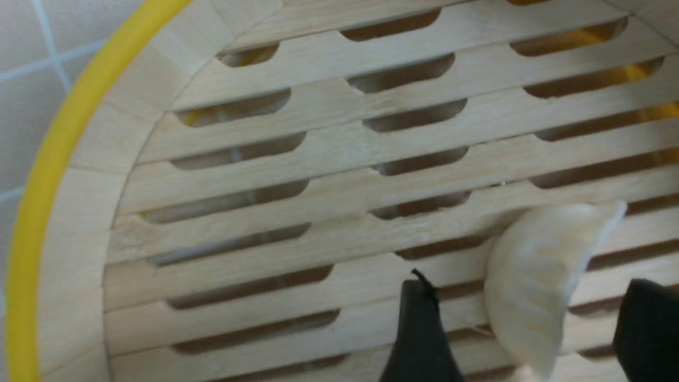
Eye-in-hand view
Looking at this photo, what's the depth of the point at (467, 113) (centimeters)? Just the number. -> 14.6
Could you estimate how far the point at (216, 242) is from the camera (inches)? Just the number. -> 5.7
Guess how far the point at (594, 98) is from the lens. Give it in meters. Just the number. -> 0.147
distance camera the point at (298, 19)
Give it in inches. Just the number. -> 5.6
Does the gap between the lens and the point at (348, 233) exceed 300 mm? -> no
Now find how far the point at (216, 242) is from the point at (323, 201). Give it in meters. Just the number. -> 0.035
